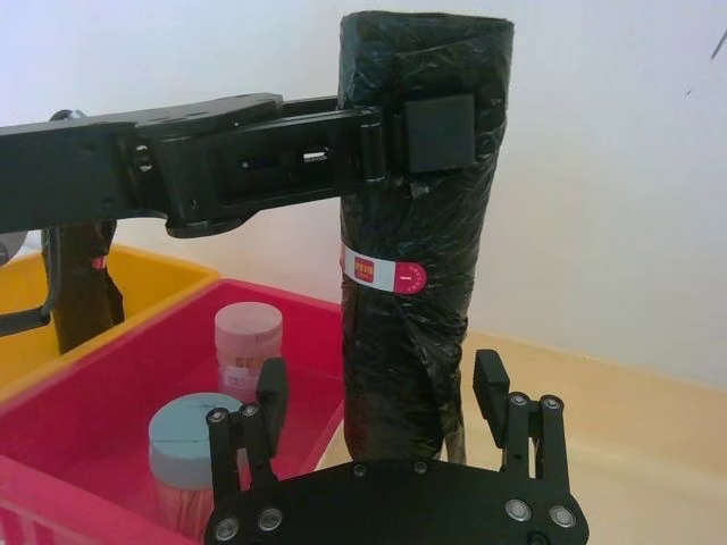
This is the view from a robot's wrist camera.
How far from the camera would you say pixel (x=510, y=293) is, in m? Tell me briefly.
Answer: Looking through the camera, pixel (x=510, y=293) is about 0.418 meters away.
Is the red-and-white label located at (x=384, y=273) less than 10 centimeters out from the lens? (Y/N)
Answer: N
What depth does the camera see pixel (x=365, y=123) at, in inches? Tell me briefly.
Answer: Looking through the camera, pixel (x=365, y=123) is about 4.0 inches away.
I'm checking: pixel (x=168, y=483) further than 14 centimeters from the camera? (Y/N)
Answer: Y
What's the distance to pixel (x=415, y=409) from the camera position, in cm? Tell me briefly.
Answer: The camera is separated from pixel (x=415, y=409) by 14.8 centimeters.
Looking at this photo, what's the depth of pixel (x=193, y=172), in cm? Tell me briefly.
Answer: The camera is separated from pixel (x=193, y=172) by 9.7 centimeters.
